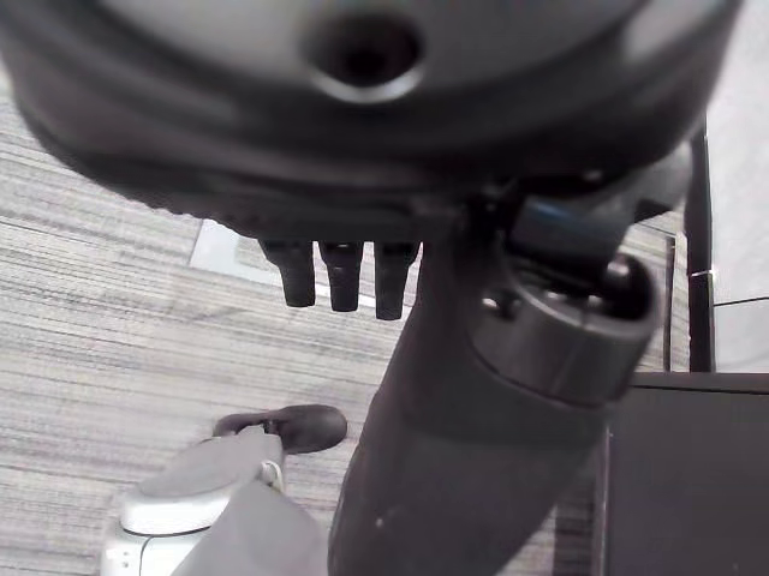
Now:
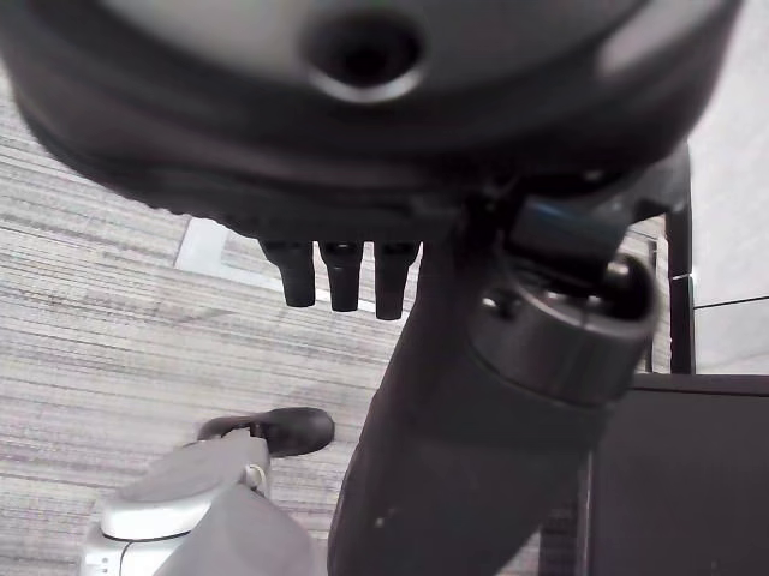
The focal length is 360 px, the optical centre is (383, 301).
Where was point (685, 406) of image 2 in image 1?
[704, 405]
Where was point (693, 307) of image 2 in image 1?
[713, 305]
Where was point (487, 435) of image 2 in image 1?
[499, 433]
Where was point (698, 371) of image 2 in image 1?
[718, 369]
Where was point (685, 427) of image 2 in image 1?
[703, 427]
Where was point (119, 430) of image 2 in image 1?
[136, 426]
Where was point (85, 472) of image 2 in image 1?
[104, 467]
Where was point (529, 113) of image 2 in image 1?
on the gripper
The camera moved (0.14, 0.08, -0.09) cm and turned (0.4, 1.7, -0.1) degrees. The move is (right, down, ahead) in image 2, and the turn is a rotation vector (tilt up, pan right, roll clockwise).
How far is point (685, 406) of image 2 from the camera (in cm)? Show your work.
In image 1: (704, 405)
Lens distortion: small
Corrected for the turn = (704, 405) rotated by (-0.4, -1.7, 0.1) degrees = (686, 406)
Parallax in x = 686 − 685 = 1 px, too small to triangulate
Depth ≈ 51.1 cm
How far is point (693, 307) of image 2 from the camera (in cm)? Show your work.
In image 1: (713, 305)
Lens distortion: small
Corrected for the turn = (713, 305) rotated by (-0.4, -1.7, 0.1) degrees = (694, 308)
Parallax in x = 694 − 693 = 1 px, too small to triangulate
Depth ≈ 52.7 cm
